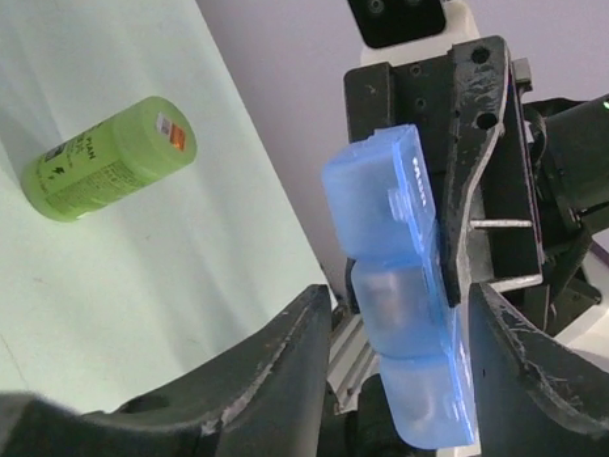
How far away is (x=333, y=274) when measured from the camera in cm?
83.2

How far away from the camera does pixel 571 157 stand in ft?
0.920

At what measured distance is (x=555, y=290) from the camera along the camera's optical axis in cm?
31.8

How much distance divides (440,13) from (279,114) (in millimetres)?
567

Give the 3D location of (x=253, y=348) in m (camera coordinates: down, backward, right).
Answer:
(0.021, -0.102, -0.009)

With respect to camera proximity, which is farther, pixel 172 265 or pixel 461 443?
pixel 172 265

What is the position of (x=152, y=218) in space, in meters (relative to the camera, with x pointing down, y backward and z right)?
(-0.009, -0.511, -0.126)

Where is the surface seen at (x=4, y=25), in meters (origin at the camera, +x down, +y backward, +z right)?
(-0.148, -0.453, -0.215)

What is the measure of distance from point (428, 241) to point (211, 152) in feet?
1.671

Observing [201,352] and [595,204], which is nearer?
[595,204]

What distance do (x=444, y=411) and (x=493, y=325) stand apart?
42 millimetres

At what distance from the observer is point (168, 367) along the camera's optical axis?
1.512 ft

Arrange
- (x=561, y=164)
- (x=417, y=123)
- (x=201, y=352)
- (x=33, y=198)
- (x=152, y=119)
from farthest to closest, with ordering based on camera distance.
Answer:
(x=201, y=352)
(x=33, y=198)
(x=152, y=119)
(x=561, y=164)
(x=417, y=123)

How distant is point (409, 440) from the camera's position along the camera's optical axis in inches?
6.02

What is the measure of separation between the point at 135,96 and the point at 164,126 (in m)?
0.191

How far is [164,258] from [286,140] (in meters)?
0.353

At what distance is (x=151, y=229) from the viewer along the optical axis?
50.3 cm

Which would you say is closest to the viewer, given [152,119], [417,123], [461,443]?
[461,443]

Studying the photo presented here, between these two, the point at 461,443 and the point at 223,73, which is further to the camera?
the point at 223,73

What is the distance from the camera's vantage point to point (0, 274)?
376 millimetres

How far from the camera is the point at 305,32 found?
76.3cm

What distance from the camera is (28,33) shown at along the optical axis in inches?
18.42

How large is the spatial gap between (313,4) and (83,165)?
1.538ft
